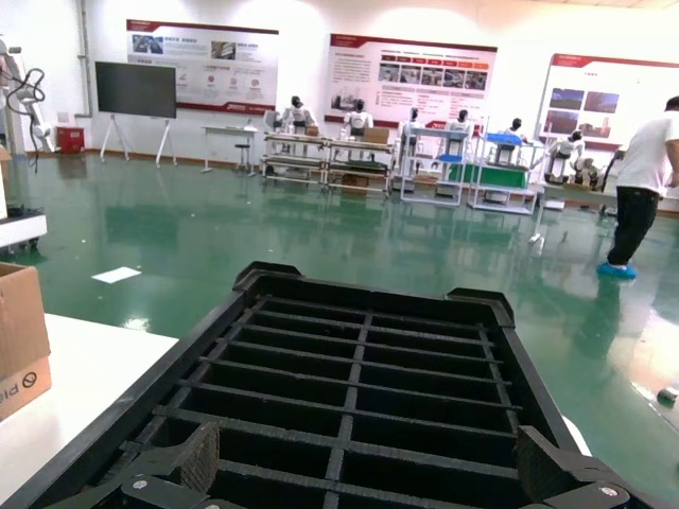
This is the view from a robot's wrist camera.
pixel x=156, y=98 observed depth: 6.17 m.
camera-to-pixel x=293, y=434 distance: 0.31 m.
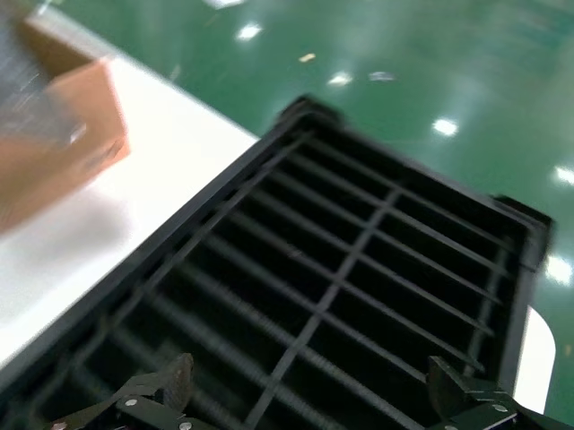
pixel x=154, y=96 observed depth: 0.67 m.
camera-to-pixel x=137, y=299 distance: 0.31 m.
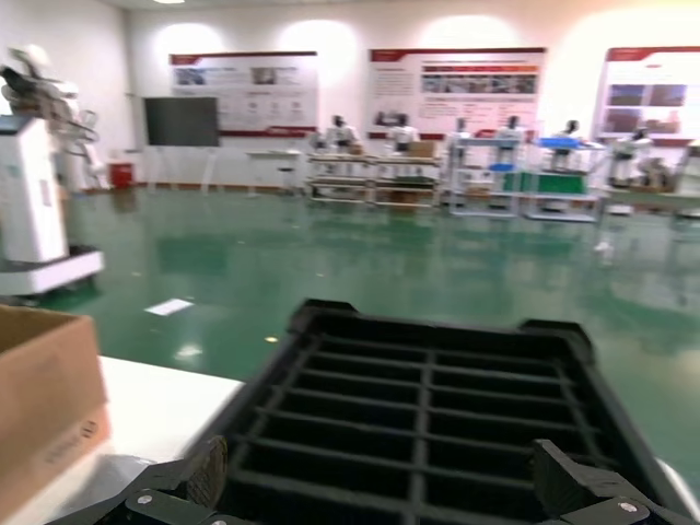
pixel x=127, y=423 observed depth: 0.57 m.
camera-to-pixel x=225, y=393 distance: 0.64 m.
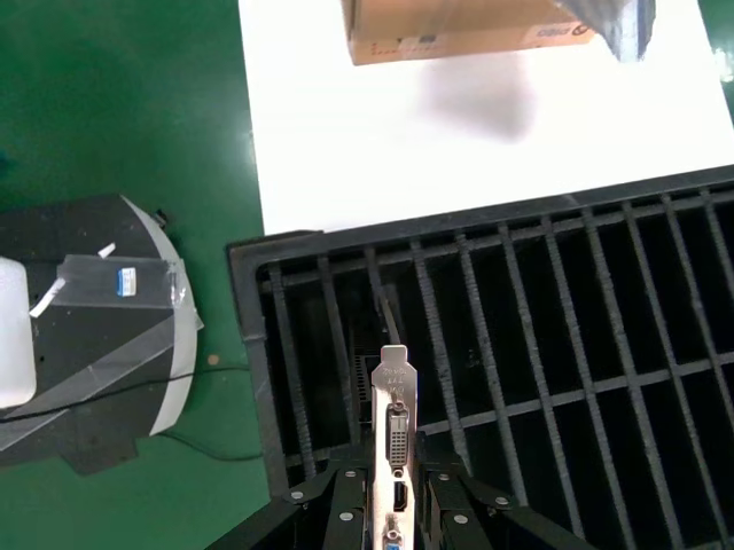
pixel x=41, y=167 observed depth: 1.13 m.
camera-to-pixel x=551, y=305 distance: 0.39 m.
